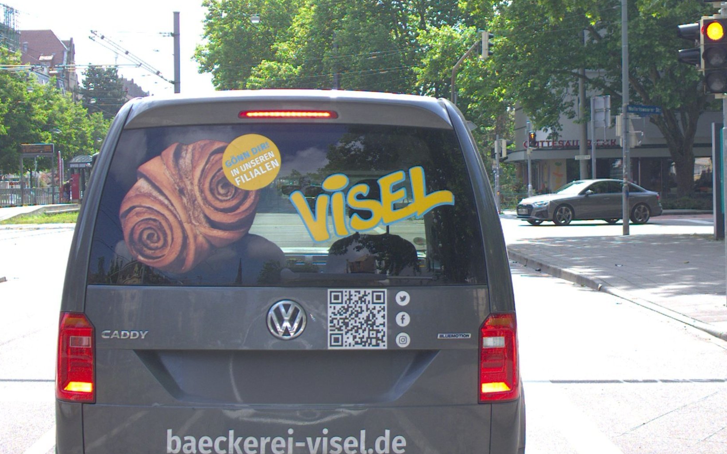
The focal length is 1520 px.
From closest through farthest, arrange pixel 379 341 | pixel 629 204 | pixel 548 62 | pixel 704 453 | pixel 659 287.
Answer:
pixel 379 341 < pixel 704 453 < pixel 659 287 < pixel 629 204 < pixel 548 62

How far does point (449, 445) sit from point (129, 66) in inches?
2135

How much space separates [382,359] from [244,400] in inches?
19.4

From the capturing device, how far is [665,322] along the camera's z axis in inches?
631

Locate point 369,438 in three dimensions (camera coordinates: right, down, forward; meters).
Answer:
(0.02, 0.69, 4.99)

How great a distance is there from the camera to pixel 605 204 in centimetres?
4645

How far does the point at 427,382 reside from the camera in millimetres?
5029

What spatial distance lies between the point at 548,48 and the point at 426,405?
6669 centimetres

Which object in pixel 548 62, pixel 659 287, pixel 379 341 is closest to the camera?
pixel 379 341

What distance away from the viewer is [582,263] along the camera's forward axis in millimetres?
25376

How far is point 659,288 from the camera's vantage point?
20.0m

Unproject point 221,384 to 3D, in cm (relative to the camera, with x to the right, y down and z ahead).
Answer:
(-47, 52, 506)

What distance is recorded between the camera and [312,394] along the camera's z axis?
200 inches

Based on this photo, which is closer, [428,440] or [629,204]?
[428,440]

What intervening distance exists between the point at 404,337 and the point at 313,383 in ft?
1.12

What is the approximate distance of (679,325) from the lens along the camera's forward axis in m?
15.4

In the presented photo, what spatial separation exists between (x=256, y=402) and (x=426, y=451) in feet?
1.95

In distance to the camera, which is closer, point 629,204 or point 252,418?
point 252,418

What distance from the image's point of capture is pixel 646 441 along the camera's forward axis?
29.6ft

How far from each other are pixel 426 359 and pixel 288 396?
18.8 inches

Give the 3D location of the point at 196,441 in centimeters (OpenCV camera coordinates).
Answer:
(-56, 71, 504)

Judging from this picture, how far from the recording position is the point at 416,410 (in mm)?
5045

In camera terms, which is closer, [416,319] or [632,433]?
[416,319]
